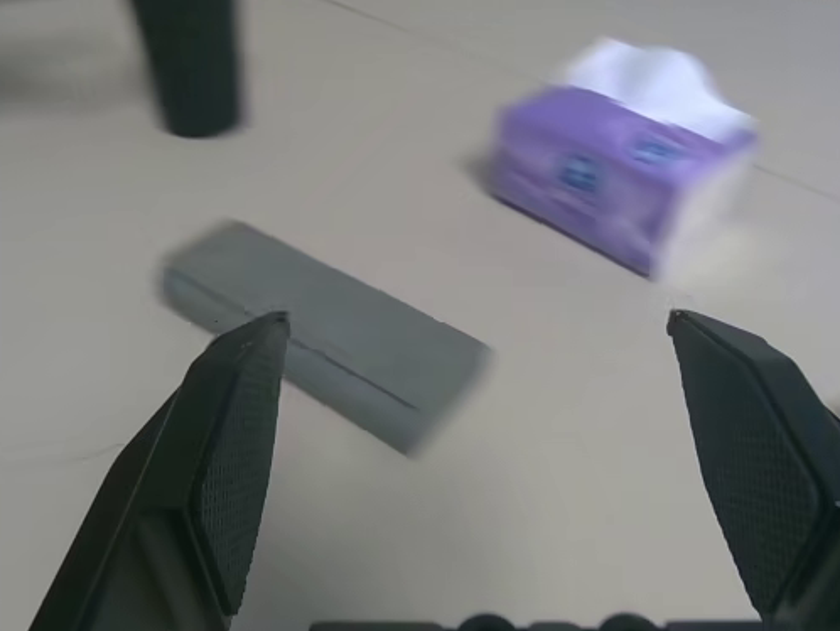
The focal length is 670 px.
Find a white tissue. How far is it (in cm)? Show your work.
Pixel: (660, 83)
Edges: (585, 52), (751, 119)
Apparent span = √((751 − 585)² + (119 − 52)²) = 179 px
Real span ≈ 11.1 cm
Depth = focal length × real span / apparent span = 670 × 11.1 / 179 = 41.5 cm
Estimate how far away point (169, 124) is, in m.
0.484
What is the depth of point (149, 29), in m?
0.431
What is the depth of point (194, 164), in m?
0.457
